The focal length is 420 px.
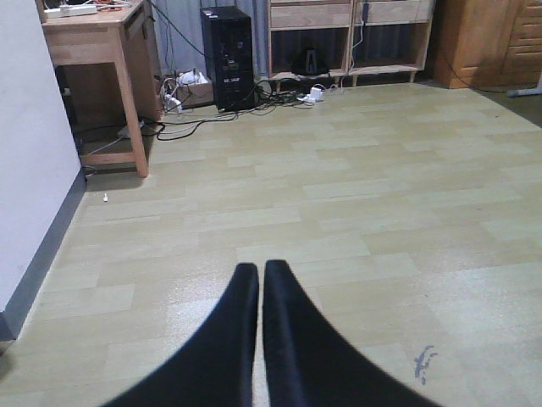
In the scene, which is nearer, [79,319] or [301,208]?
[79,319]

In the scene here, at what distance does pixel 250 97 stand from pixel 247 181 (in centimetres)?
115.9

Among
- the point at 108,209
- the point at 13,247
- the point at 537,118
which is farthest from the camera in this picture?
the point at 537,118

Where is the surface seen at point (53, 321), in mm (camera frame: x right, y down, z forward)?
(-635, 412, 1288)

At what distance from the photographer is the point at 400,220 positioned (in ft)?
5.006

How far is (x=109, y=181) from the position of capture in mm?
2058

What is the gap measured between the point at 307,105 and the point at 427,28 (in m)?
1.179

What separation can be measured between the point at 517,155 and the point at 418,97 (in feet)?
3.158

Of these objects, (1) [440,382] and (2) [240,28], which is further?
(2) [240,28]

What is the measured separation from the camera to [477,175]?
77.52 inches

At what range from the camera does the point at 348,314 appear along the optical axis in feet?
3.784

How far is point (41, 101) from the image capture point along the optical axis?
158.2 cm

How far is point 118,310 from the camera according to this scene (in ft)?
4.329

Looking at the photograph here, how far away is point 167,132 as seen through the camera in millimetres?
2575

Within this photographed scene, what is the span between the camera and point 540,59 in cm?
302.1

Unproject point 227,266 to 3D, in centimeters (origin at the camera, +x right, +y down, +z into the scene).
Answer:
(-11.0, 25.5, 133.6)

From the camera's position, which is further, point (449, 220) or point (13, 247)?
point (449, 220)

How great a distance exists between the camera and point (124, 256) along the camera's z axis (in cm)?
155.2

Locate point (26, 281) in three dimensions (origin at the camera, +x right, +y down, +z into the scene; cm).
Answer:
(-74.2, 30.0, 133.1)

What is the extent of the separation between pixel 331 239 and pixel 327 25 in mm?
1697

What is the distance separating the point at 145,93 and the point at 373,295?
200.8 cm

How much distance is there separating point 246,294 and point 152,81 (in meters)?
2.706

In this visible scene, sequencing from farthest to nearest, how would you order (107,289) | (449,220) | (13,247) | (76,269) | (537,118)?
(537,118) > (449,220) > (76,269) > (107,289) > (13,247)
